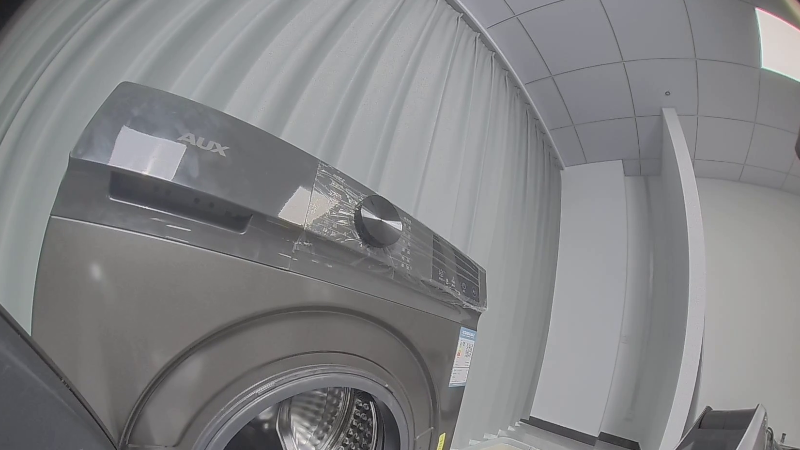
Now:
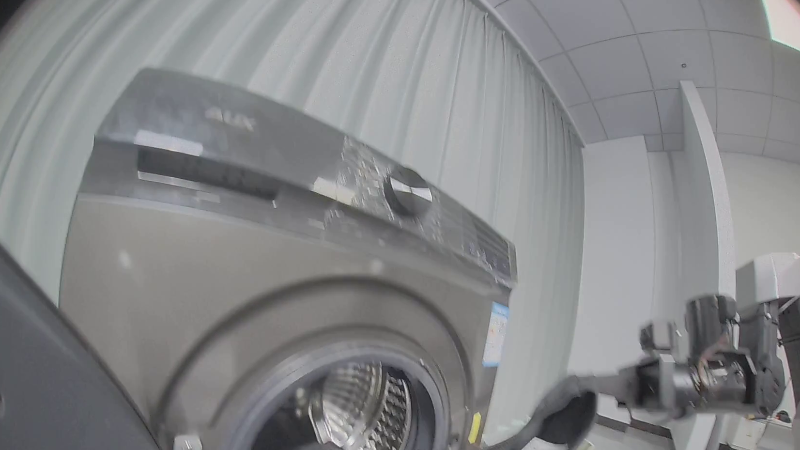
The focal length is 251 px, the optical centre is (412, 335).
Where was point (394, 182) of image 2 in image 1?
[364, 212]
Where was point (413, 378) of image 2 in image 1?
[378, 400]
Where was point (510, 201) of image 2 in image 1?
[487, 221]
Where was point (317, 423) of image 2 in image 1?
[284, 437]
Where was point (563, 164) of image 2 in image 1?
[542, 186]
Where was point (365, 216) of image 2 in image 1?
[334, 246]
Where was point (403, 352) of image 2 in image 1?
[368, 377]
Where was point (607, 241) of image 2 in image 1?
[581, 262]
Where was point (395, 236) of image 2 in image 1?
[364, 265]
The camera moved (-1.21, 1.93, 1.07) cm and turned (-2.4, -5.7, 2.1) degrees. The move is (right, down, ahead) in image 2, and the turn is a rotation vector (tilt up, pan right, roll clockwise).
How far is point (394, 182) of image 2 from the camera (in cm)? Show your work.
Match in image 1: (364, 212)
Lens distortion: too large to triangulate
Depth by eye: about 24.2 cm
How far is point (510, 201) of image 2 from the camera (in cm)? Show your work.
Match in image 1: (487, 221)
Lens distortion: too large to triangulate
Depth by eye: about 124.9 cm
